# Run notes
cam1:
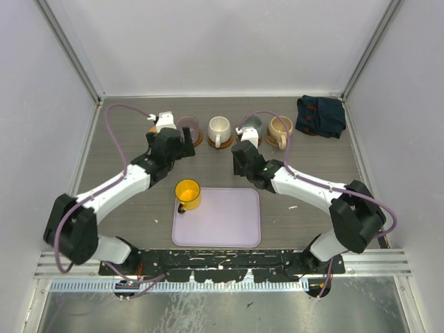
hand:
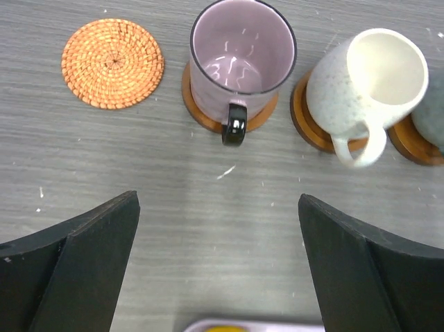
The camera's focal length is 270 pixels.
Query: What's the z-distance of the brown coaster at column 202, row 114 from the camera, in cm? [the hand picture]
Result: ~29.0 centimetres.
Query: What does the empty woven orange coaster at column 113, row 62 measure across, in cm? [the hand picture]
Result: ~10.8 centimetres.
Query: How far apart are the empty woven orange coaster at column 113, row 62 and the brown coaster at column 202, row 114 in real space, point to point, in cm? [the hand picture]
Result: ~11.3 centimetres.
